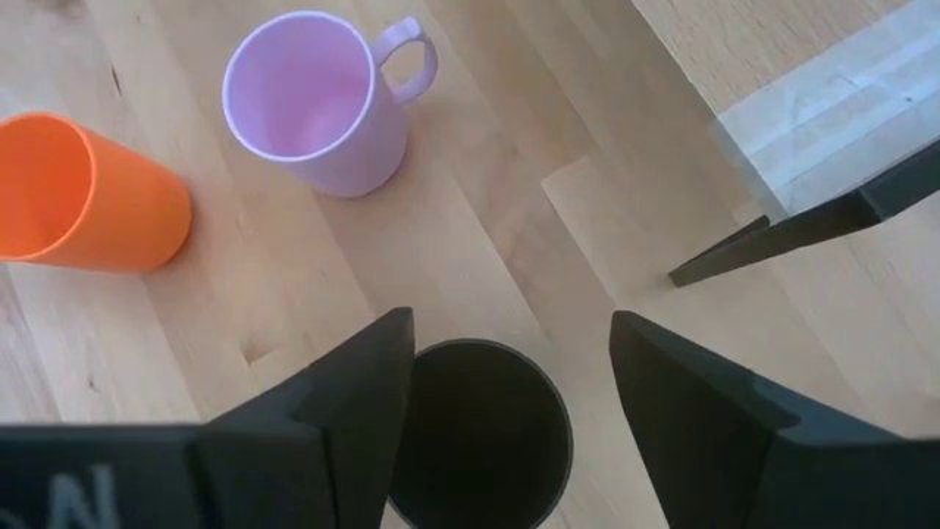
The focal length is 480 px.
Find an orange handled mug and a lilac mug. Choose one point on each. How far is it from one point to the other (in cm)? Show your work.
Orange handled mug: pixel (96, 213), depth ≈ 26.1 cm
Lilac mug: pixel (312, 105), depth ≈ 32.1 cm
Difference in the image plane ≈ 12.8 cm
Depth difference = 32.1 - 26.1 = 6.0 cm
Distance = √(difference in the image plane² + depth difference²) = √(12.8² + 6.0²) = 14.1 cm
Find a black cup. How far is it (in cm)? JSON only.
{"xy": [501, 490], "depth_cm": 19.2}
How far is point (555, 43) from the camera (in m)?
0.330
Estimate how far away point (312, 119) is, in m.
0.328
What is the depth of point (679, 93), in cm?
31.5
